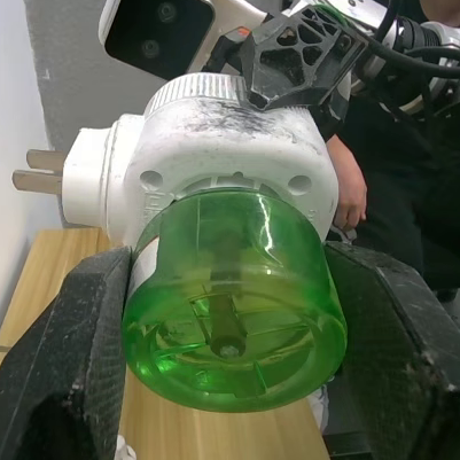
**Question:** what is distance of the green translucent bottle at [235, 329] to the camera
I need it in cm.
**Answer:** It's 8.0 cm away.

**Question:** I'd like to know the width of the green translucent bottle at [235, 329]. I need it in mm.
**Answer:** Maybe 36 mm.

